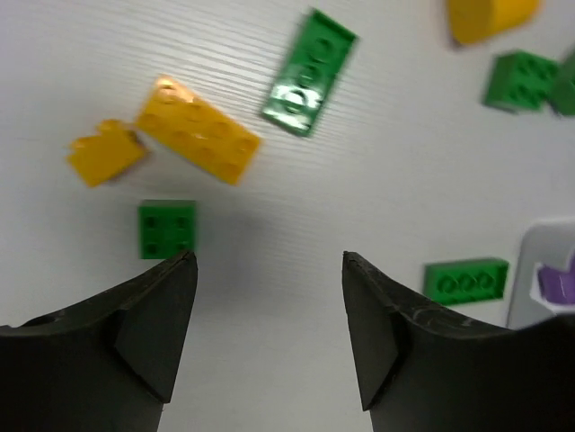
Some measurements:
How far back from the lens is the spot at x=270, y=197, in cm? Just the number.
22.8
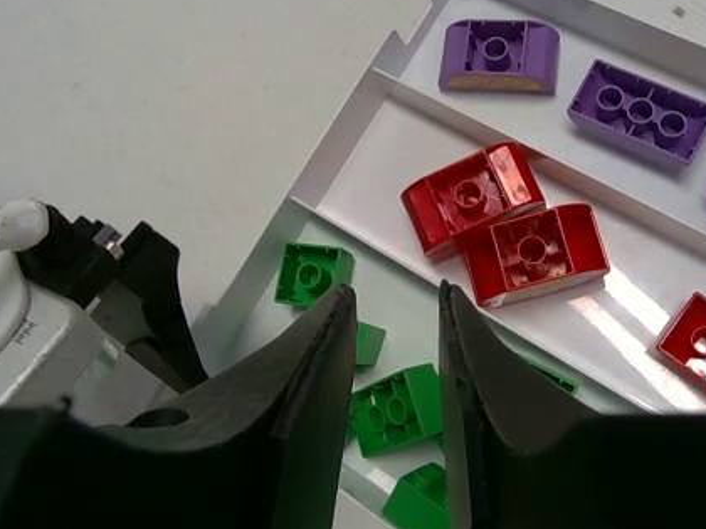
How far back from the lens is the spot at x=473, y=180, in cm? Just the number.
30.6
